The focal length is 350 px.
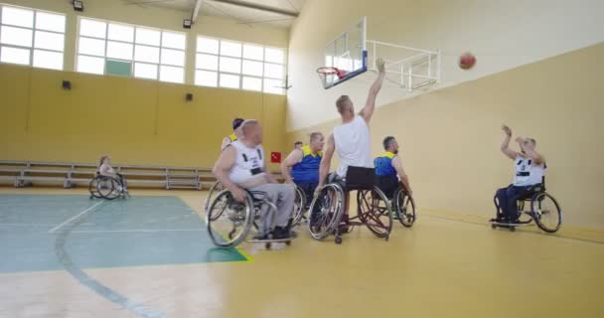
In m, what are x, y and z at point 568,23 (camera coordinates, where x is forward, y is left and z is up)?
(3.79, -2.85, 1.45)

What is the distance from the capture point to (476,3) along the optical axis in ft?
16.0

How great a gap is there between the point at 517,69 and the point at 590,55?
2.64 ft

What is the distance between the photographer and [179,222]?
376cm

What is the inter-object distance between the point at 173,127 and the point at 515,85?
29.9 ft

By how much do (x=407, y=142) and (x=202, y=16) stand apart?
815 cm

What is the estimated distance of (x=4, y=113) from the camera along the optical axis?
30.4ft

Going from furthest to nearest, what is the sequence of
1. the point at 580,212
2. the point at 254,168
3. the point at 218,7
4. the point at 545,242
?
the point at 218,7, the point at 580,212, the point at 545,242, the point at 254,168

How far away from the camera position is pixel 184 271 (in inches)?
72.2

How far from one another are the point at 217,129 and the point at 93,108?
11.3 ft

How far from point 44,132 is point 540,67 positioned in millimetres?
11157

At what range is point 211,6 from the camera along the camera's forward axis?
420 inches

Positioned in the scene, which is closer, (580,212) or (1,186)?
(580,212)

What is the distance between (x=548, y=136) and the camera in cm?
391

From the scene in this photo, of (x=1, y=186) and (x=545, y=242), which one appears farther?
(x=1, y=186)

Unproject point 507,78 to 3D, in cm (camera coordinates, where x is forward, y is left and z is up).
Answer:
(442, -256, 101)

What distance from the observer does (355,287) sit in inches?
63.9

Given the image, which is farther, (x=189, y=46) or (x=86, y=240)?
(x=189, y=46)

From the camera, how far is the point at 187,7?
35.2 ft

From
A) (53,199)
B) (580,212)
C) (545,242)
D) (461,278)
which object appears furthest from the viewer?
(53,199)

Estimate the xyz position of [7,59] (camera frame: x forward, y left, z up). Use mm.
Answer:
(9445, 7858, 2664)

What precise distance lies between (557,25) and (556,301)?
3606 mm

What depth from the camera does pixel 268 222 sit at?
2.42 m
